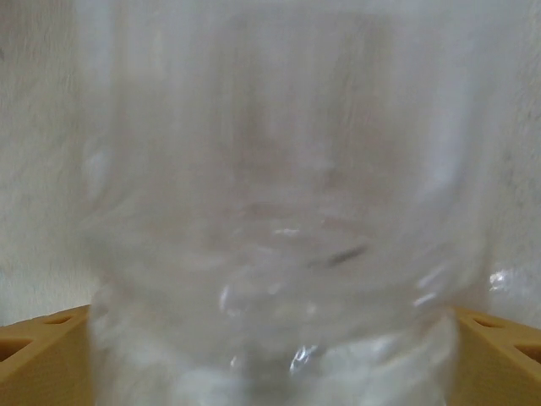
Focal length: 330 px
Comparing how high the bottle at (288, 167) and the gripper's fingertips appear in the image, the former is higher.
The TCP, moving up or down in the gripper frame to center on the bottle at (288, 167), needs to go 4.0 centimeters up.
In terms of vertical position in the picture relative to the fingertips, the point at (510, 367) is further down.
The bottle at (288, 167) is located 4.3 centimeters from the end effector's fingertips.
